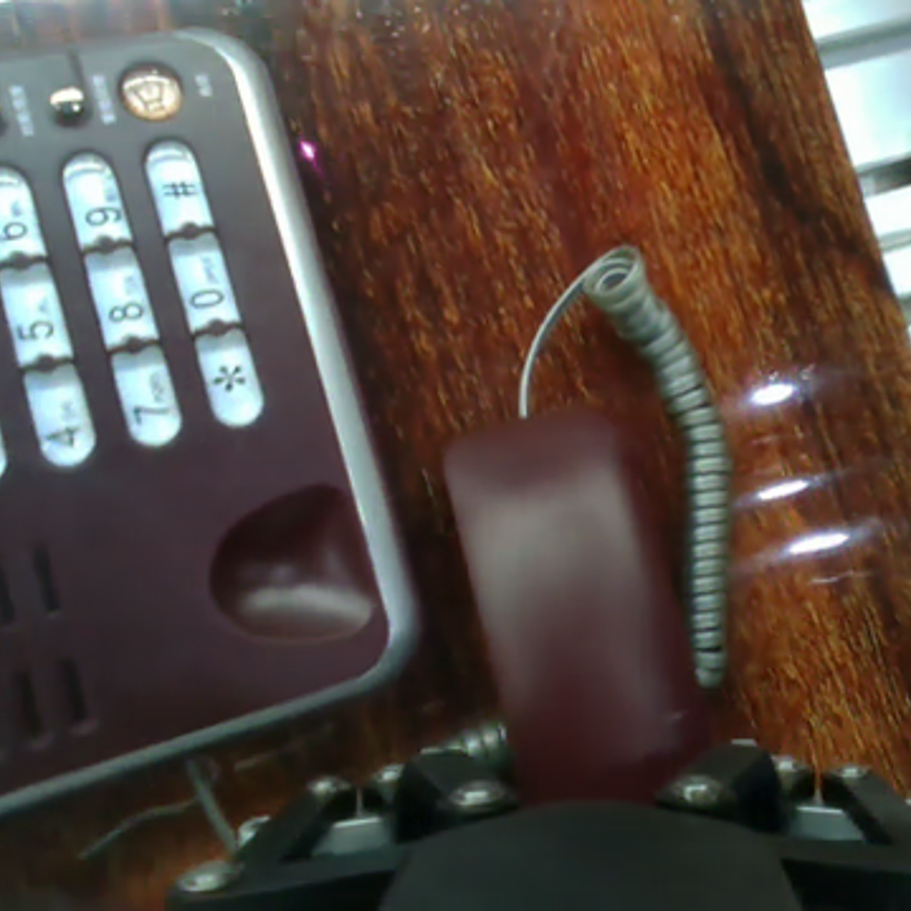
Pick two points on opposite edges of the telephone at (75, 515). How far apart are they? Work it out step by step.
Physical size ≈ 16.2 cm
Opposite edges: (21, 55), (106, 774)
Size in the image = √((106 − 21)² + (774 − 55)²) = 724 px
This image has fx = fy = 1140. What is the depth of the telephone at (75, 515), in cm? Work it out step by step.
Distance = focal length × physical size / size in the image = 1140 × 16.2 / 724 = 25.5 cm
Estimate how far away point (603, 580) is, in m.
0.279
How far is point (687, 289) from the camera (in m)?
0.318
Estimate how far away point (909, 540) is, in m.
0.320
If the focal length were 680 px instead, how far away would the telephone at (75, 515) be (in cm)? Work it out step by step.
Distance = focal length × physical size / size in the image = 680 × 16.2 / 724 = 15.2 cm
